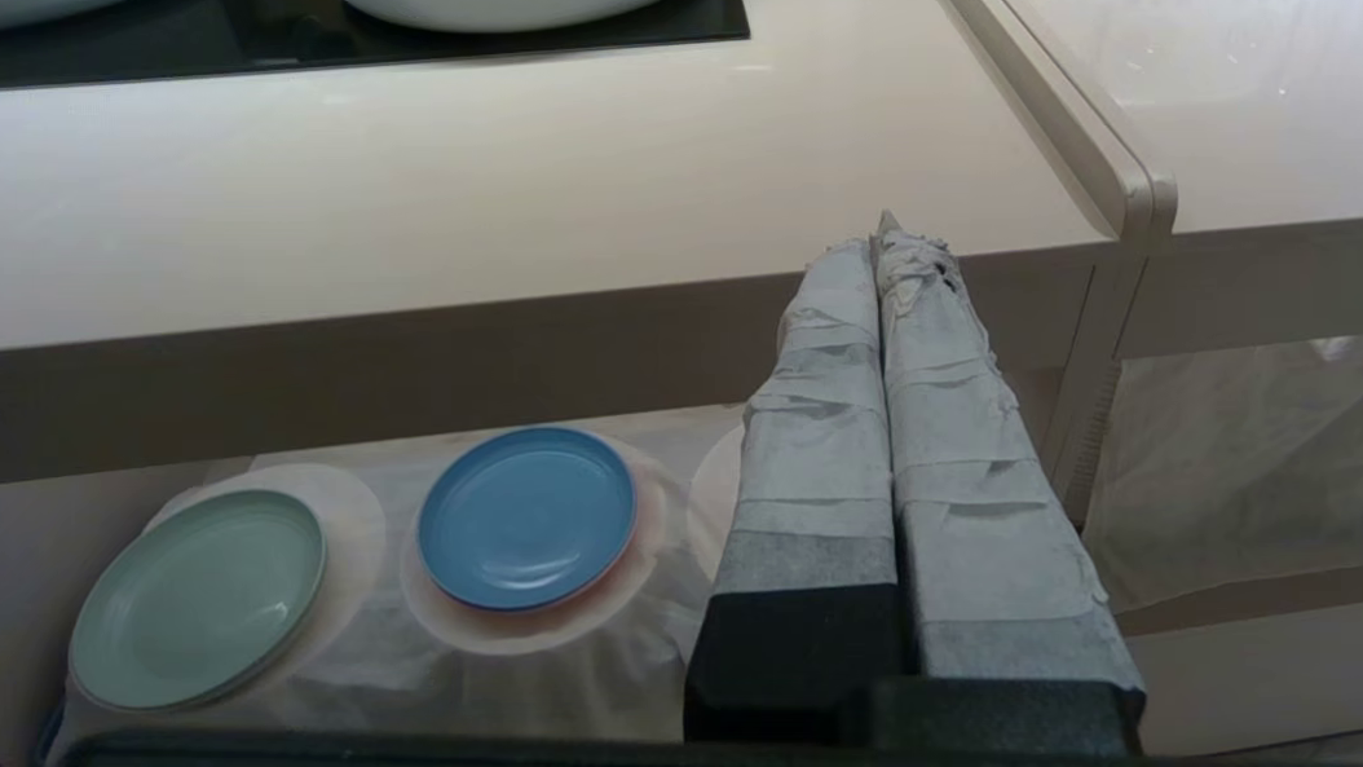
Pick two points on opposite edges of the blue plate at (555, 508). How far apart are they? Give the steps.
Actual size ≈ 19.1 cm
Opposite edges: (422, 557), (632, 481)
Size in pixels = √((632 − 422)² + (557 − 481)²) = 223 px
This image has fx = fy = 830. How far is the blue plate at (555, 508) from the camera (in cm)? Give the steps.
Distance from the camera = focal length × actual size ÷ size in pixels = 830 × 19.1 ÷ 223 = 71.1 cm
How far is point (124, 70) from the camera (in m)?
0.571
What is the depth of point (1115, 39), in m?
0.611
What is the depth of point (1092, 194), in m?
0.450
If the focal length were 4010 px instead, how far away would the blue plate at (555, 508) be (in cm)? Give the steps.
Distance from the camera = focal length × actual size ÷ size in pixels = 4010 × 19.1 ÷ 223 = 343.5 cm
